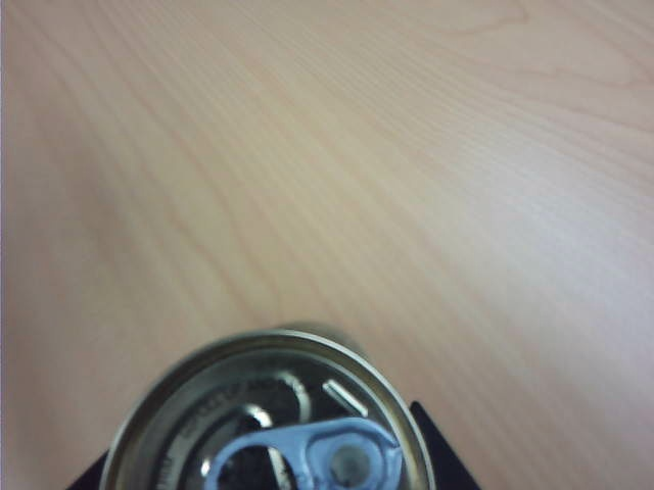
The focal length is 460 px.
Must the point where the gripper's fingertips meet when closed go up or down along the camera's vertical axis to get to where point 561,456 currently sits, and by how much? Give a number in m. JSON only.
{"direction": "down", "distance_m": 0.036}

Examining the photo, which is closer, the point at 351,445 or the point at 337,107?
the point at 351,445

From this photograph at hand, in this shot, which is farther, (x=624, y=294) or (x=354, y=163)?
(x=354, y=163)

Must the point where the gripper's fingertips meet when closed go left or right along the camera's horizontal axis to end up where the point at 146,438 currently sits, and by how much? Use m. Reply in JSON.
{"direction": "left", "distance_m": 0.026}

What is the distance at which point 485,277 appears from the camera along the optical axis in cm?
19.5

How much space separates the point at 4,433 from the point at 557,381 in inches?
8.89

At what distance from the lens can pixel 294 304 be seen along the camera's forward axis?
0.203 meters

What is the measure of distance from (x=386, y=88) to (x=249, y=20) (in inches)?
4.49

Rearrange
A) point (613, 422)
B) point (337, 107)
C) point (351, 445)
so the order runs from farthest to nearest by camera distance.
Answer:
1. point (337, 107)
2. point (613, 422)
3. point (351, 445)

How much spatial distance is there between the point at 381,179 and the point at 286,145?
0.185ft

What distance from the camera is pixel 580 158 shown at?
0.214 meters

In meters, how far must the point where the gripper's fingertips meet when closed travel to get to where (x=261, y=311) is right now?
0.111

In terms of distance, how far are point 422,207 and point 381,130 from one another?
0.169 feet

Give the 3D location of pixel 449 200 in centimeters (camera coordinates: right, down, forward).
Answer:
(5.4, -2.0, 21.5)

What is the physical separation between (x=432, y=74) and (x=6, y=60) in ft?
0.973

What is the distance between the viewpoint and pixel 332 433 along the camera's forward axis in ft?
0.267

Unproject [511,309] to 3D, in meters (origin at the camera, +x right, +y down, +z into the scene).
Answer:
(0.072, 0.027, 0.187)

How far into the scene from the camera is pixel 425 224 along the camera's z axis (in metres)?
0.211

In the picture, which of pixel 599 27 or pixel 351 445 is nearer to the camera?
pixel 351 445

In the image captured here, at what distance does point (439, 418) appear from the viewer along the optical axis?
173mm

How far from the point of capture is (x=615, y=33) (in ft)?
0.806

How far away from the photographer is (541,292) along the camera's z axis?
7.41 inches

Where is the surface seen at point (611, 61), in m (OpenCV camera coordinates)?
(0.142, -0.093, 0.237)

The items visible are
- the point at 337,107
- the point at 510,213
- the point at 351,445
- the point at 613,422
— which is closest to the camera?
the point at 351,445

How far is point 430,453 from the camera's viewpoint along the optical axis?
84mm

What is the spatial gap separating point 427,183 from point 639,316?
101 mm

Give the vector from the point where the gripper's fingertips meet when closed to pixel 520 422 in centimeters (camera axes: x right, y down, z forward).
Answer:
(7.6, 2.7, 7.2)
